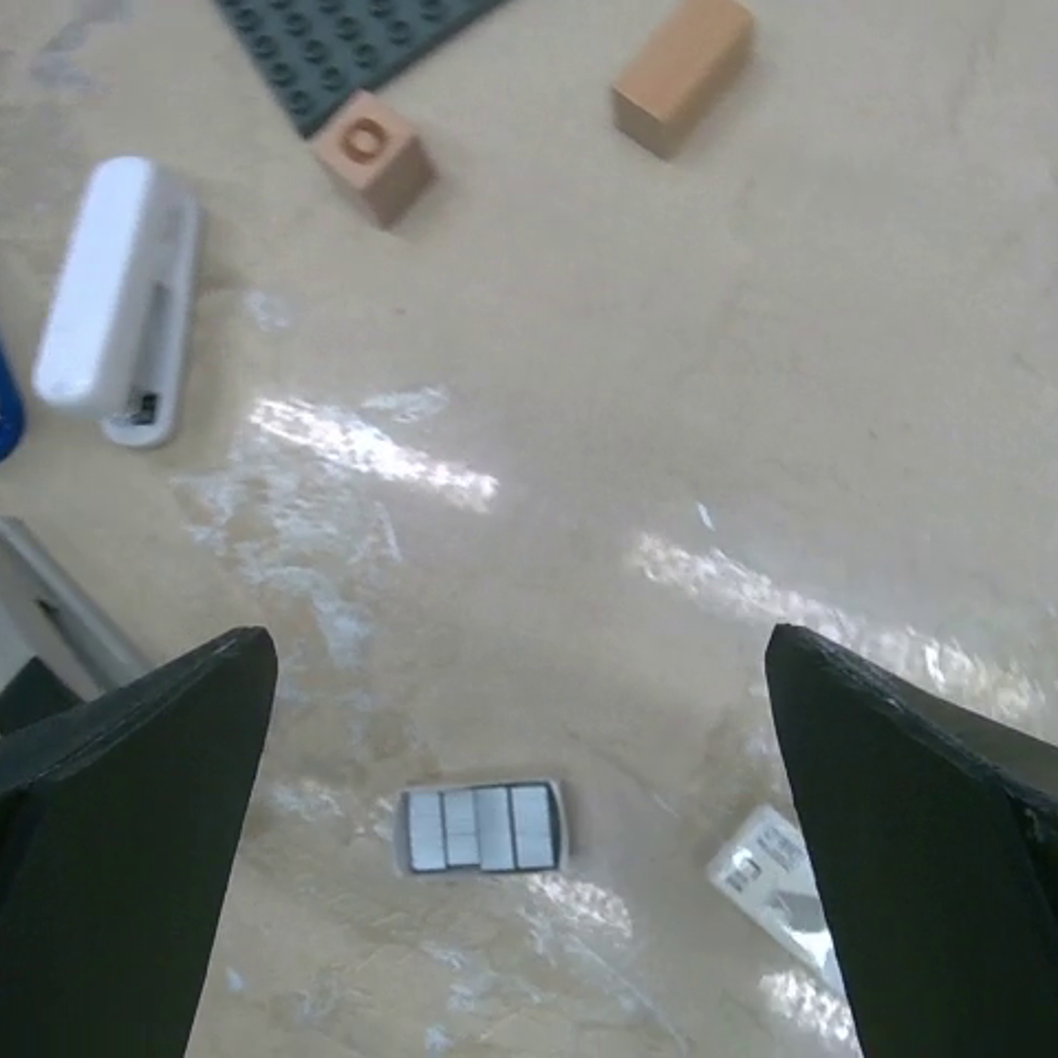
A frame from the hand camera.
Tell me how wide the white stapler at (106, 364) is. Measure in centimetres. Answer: 4.9 centimetres
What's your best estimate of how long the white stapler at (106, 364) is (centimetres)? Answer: 10.3 centimetres
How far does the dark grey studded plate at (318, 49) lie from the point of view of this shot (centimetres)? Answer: 34.7 centimetres
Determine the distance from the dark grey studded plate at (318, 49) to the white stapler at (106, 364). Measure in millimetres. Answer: 158 millimetres
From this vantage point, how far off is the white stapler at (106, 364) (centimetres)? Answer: 30.1 centimetres
